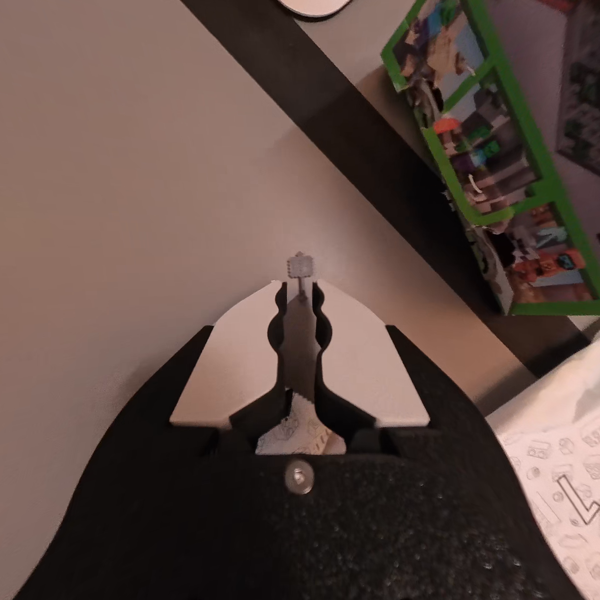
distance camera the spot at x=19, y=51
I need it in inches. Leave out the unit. 6.0
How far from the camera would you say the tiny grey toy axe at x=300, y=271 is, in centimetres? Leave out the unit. 15.2
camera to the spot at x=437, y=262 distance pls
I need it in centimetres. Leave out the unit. 17.2
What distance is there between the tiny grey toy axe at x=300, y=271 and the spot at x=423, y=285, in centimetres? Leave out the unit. 8.6
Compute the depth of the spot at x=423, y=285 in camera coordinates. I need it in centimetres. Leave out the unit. 17.1
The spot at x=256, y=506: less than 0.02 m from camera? Nope
